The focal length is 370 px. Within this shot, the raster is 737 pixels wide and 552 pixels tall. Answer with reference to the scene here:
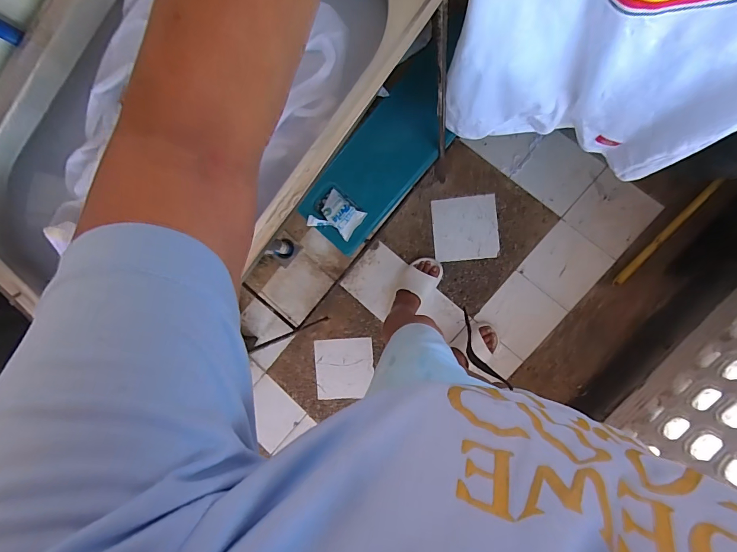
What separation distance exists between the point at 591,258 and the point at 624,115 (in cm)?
64.0

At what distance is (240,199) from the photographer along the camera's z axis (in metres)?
0.208

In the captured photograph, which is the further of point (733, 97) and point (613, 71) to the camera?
point (613, 71)

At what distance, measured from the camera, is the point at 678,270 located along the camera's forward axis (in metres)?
1.088

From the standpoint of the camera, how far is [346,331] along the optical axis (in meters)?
1.253

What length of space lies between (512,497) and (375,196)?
83.8 cm

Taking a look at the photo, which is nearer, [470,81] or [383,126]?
[470,81]

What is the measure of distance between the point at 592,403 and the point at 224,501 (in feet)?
4.035

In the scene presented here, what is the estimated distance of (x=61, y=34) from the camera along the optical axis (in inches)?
18.52

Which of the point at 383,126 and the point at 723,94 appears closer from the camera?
the point at 723,94

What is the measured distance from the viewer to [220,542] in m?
0.112

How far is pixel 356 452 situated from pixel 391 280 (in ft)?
3.468

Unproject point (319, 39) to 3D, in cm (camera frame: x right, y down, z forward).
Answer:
(-5.7, -27.2, 43.1)

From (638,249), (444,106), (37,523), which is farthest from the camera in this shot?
(638,249)

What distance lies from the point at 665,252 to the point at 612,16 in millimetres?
944

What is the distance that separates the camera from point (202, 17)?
0.516ft

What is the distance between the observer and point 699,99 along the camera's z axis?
45.0cm

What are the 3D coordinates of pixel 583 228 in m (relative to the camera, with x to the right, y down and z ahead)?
(0.640, -0.142, 1.113)

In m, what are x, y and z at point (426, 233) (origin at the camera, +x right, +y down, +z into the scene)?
(0.186, -0.138, 1.209)

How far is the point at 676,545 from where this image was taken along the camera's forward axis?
0.154 metres

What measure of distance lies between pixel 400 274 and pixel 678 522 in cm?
103.5

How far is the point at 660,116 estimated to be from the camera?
0.533 m

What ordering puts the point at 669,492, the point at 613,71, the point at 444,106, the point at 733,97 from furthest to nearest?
the point at 444,106
the point at 613,71
the point at 733,97
the point at 669,492
